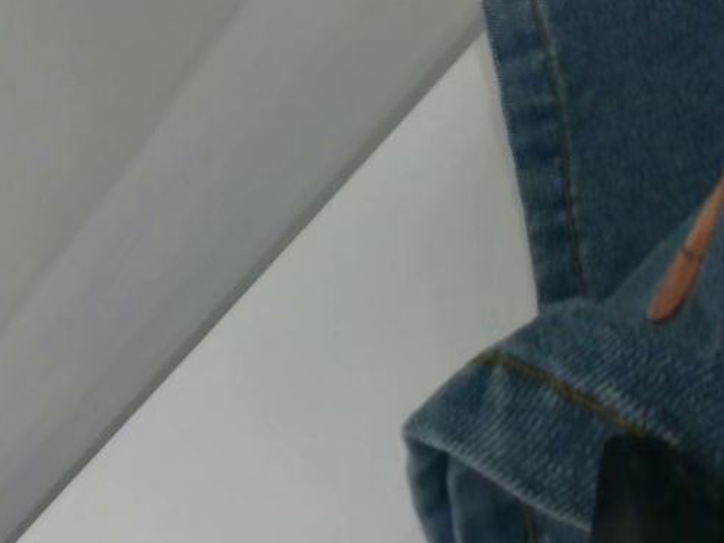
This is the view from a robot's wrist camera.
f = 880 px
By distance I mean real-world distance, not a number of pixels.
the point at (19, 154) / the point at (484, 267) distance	6 inches
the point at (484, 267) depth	10 inches
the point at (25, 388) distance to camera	14 inches
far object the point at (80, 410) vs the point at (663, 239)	the point at (80, 410)
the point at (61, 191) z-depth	12 inches
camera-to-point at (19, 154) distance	11 inches
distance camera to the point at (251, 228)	13 inches
